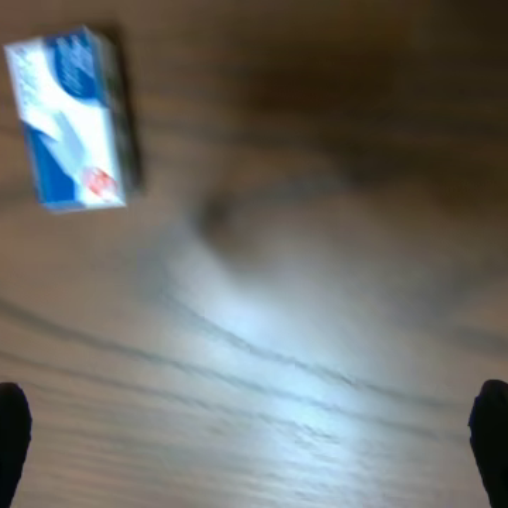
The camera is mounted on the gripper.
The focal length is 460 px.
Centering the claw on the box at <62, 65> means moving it 5.6 centimetres to the left and 6.5 centimetres up.
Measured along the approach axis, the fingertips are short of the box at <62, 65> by 7.8 centimetres.
